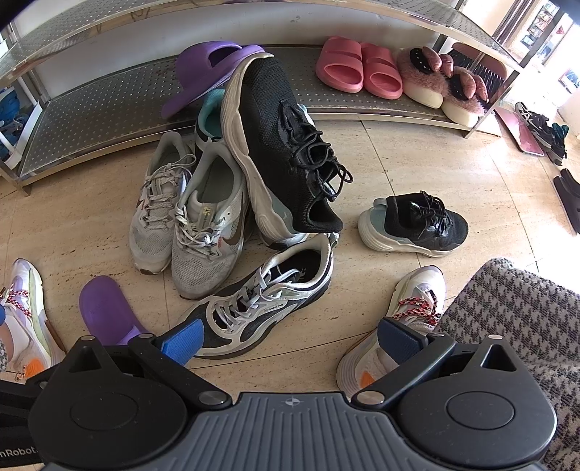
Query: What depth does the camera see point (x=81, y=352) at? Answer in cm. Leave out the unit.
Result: 6.3
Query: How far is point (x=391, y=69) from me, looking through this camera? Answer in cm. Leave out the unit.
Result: 49.2
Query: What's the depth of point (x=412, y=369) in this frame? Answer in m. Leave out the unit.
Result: 0.065
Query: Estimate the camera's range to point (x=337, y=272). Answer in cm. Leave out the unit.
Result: 45.6
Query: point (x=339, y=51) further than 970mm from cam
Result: no
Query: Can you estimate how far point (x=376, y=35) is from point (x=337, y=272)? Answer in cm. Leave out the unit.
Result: 66.4
